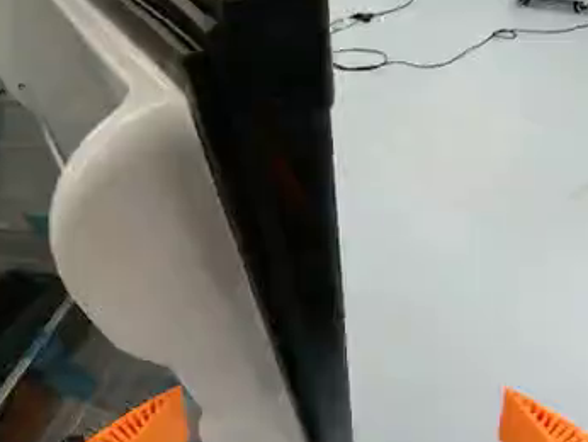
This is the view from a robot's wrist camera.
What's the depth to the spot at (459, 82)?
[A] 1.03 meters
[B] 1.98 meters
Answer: [B] 1.98 meters
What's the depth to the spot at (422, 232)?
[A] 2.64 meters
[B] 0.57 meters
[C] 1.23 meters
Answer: [C] 1.23 meters
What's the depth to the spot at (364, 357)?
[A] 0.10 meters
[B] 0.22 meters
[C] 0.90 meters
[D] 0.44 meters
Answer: [C] 0.90 meters
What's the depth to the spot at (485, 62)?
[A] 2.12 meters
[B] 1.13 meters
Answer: [A] 2.12 meters
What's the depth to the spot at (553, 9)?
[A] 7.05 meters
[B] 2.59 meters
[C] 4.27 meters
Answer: [B] 2.59 meters
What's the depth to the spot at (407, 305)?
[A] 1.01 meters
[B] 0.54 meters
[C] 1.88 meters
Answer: [A] 1.01 meters
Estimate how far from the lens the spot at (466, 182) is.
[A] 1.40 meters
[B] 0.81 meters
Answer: [A] 1.40 meters
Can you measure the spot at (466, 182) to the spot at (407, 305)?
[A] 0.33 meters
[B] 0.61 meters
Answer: [B] 0.61 meters
